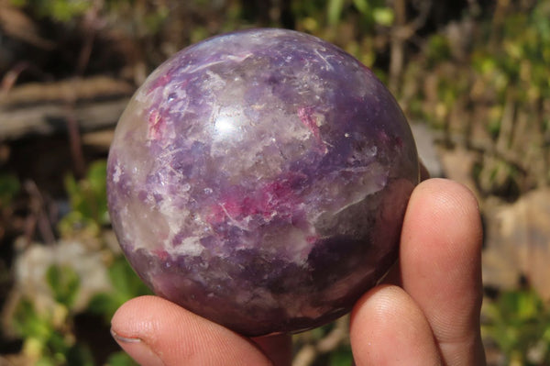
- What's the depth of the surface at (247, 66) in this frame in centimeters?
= 17.5
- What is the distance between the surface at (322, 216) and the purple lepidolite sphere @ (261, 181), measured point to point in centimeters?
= 1.4
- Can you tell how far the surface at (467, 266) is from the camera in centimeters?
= 18.0
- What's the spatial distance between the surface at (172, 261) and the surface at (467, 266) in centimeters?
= 6.1
